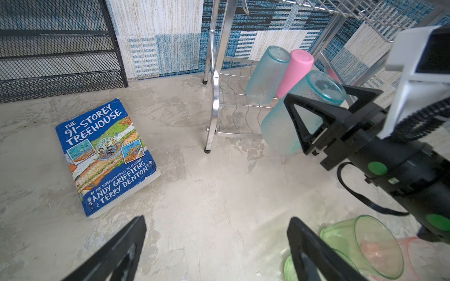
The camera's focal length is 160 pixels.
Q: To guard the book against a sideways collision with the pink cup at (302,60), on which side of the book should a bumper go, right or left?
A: right
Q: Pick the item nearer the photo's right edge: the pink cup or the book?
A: the pink cup
